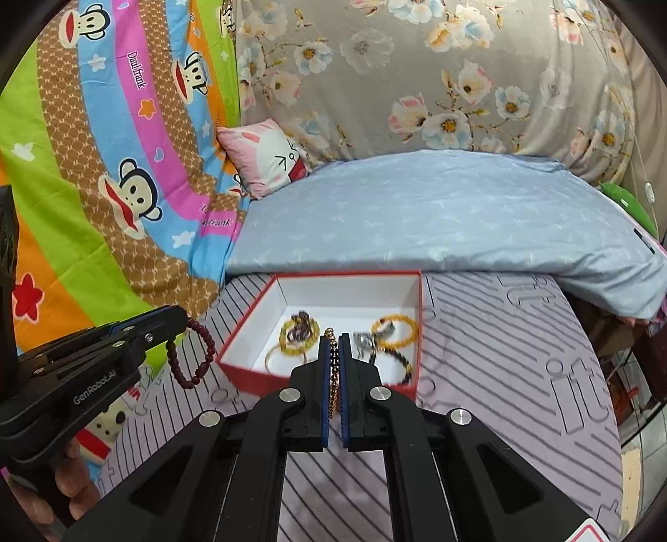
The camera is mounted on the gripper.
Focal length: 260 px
Am I right that the spot at (435, 243) is closer to the camera than the spot at (522, 119), or not? Reply YES or NO.
YES

the spot at (337, 161) or the spot at (505, 375) nearer to camera
spot at (505, 375)

Can you tell how much farther the camera is from the spot at (319, 159) than from the spot at (219, 192)? Give it in centimeters. Roughly is fine.
36

What distance is the spot at (372, 82) from the camera at? Give it in centimeters. Roughly is fine.
82

What is the direct line distance between the spot at (219, 192) and the spot at (372, 82)? Give it in centimeters. Roughly is fine.
75

